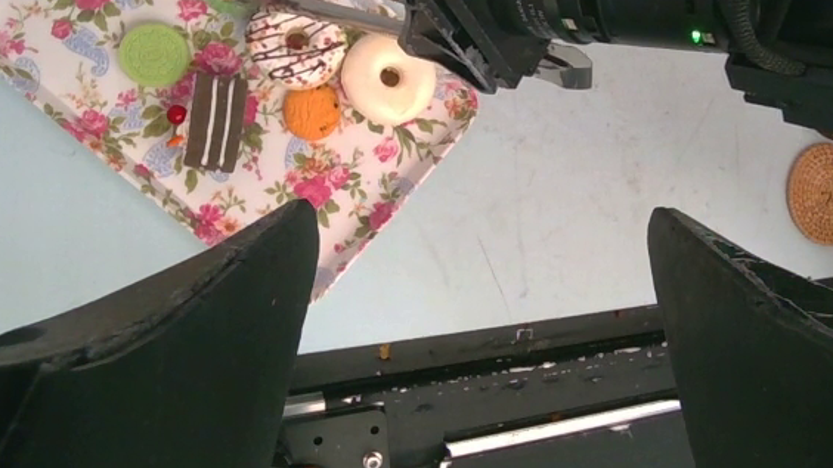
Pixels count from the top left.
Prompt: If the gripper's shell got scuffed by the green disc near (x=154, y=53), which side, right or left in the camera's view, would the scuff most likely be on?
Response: Left.

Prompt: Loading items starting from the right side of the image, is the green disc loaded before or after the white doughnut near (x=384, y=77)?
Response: After.

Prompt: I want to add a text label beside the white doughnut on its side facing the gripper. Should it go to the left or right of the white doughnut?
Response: Right.

